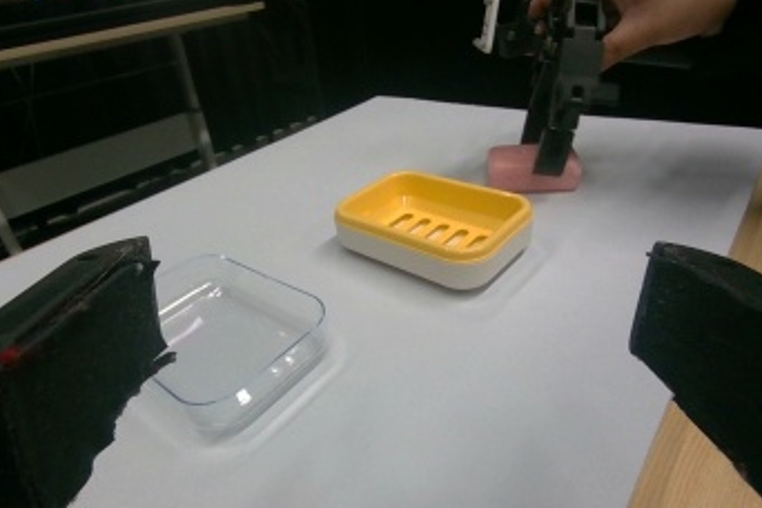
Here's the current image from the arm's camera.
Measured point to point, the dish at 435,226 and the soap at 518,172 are 10 cm apart.
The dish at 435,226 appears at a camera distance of 38 cm.
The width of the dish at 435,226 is 14 cm.
